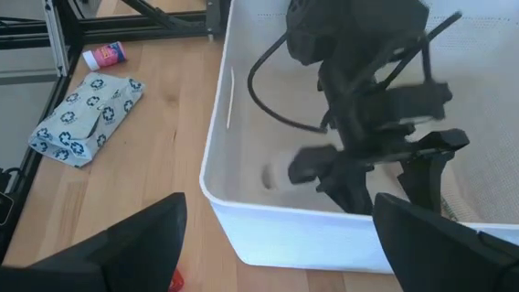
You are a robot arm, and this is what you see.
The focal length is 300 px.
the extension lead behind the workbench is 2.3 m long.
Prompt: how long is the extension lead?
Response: 2.3 m

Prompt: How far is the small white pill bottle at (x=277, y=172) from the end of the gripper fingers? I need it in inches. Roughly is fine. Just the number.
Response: 14

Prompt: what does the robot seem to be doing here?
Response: reaching into a bin

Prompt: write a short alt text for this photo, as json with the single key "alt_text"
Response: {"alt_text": "a black robot arm with a trailing cable reaching into a white bin on a wooden table"}

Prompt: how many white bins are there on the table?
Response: just one

